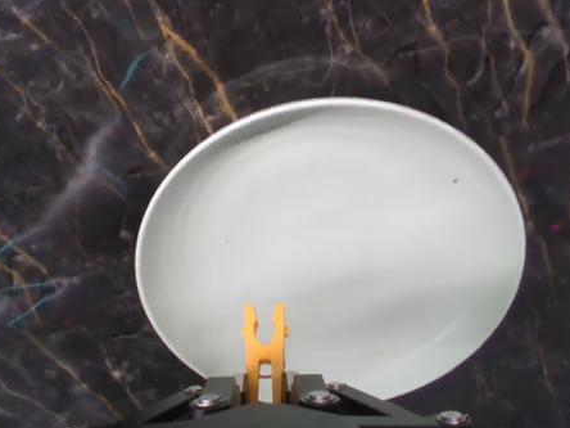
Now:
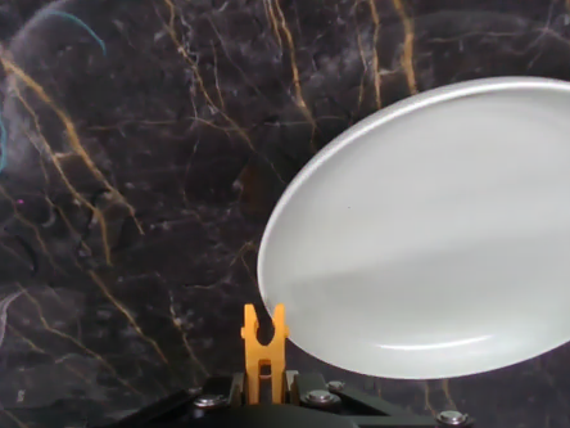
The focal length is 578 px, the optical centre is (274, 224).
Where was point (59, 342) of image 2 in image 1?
[22, 405]
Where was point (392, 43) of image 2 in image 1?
[207, 93]
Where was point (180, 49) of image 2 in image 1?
[39, 124]
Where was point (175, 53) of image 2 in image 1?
[35, 128]
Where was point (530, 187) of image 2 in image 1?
[383, 201]
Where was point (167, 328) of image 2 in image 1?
[109, 382]
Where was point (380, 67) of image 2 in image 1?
[206, 114]
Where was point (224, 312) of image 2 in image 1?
[155, 360]
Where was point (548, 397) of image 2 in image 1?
[518, 427]
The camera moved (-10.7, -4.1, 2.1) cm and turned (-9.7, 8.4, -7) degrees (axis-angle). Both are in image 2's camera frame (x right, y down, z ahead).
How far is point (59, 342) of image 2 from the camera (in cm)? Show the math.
Match in image 1: (22, 405)
Lens distortion: small
Without the rotation = (22, 405) rotated by (9.7, -8.4, 7) degrees = (-91, 274)
Parallax in x = -91 − 59 = -150 px
Pixels from centre = -91 − 274 = -365 px
Depth = (focal length × move right − pixels from centre × move ahead) ÷ parallax = (578 × (-10.7) − (-365) × 2.1) ÷ (-150) = (-6184.6 − (-766.5)) ÷ (-150) = -5418.1 ÷ (-150) = 36.1 cm
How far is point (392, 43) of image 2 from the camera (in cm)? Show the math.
Match in image 1: (207, 93)
Lens distortion: small
Without the rotation = (207, 93) rotated by (9.7, -8.4, 7) degrees = (137, -34)
Parallax in x = 137 − 392 = -255 px
Pixels from centre = 137 − 274 = -137 px
Depth = (focal length × move right − pixels from centre × move ahead) ÷ parallax = (578 × (-10.7) − (-137) × 2.1) ÷ (-255) = (-6184.6 − (-287.7)) ÷ (-255) = -5896.9 ÷ (-255) = 23.1 cm
